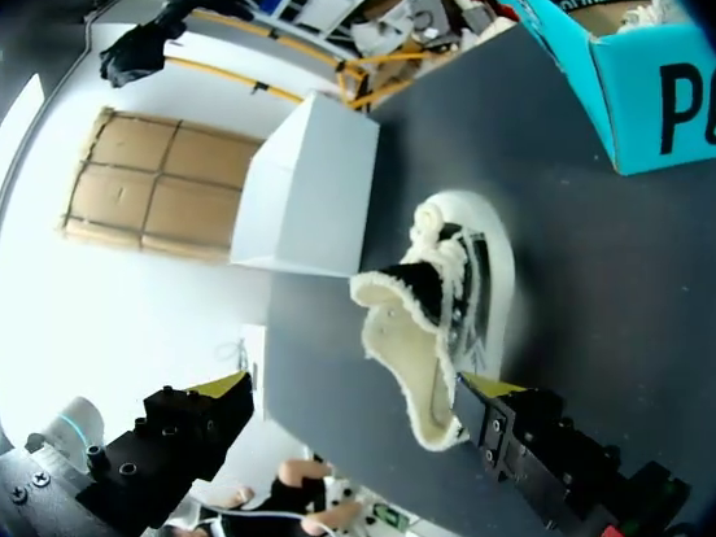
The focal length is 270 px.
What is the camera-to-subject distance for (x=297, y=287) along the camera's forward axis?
0.621 m

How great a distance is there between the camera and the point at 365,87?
191.3 cm

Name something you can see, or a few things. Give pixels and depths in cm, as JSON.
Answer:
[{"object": "white fleecy shoe", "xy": [453, 304], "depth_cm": 19.4}]

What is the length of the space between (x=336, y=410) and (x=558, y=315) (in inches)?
14.74

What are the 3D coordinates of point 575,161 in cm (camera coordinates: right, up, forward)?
(21.2, 10.8, 19.1)

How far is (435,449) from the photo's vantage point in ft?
0.696

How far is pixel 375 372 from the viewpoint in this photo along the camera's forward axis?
1.212ft

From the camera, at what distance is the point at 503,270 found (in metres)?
0.225

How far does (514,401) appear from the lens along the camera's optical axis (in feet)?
0.229

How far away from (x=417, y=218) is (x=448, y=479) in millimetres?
293

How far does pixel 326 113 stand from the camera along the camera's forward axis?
1.316 feet

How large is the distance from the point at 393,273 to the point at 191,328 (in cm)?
147.7

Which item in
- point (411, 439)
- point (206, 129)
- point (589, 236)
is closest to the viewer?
point (589, 236)

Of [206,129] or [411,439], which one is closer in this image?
[411,439]

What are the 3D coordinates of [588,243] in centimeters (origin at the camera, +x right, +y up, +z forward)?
(20.3, 2.5, 17.8)

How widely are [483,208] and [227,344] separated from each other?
1.524m

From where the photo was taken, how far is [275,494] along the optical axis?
104.1cm
